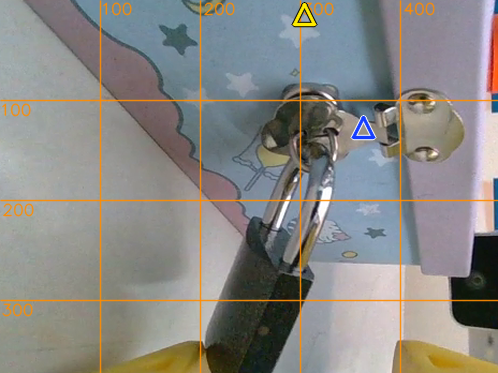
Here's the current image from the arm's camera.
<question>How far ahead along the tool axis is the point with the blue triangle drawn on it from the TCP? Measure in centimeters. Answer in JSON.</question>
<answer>{"result_cm": 1.2}</answer>
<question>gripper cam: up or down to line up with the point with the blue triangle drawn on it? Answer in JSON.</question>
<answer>{"result": "up"}</answer>
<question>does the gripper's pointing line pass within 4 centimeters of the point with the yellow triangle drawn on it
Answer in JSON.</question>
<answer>{"result": false}</answer>
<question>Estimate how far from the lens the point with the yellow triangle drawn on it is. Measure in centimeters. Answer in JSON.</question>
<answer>{"result_cm": 6.7}</answer>
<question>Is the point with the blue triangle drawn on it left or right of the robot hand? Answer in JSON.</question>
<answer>{"result": "right"}</answer>
